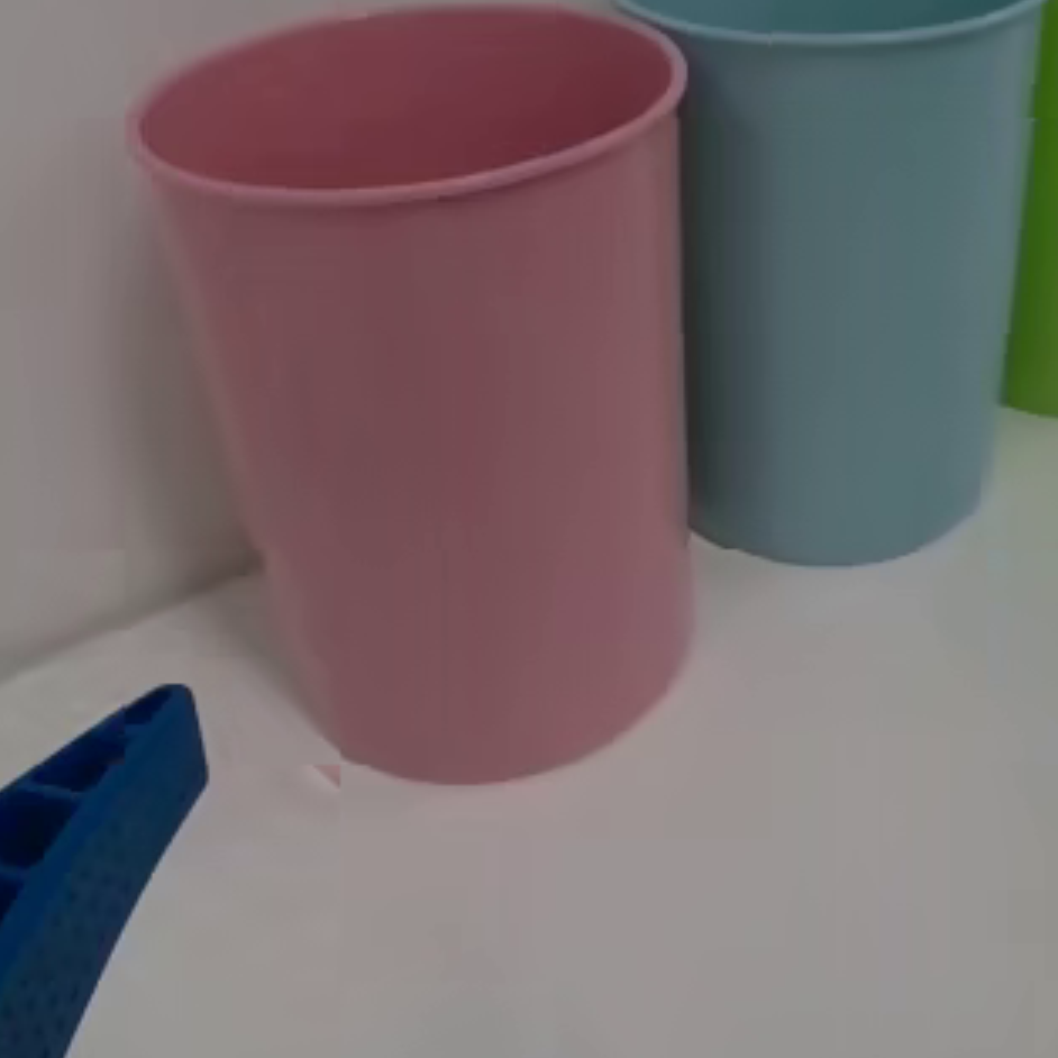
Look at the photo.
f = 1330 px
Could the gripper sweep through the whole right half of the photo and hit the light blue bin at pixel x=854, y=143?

Yes

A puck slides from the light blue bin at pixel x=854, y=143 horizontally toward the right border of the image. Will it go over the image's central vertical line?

No

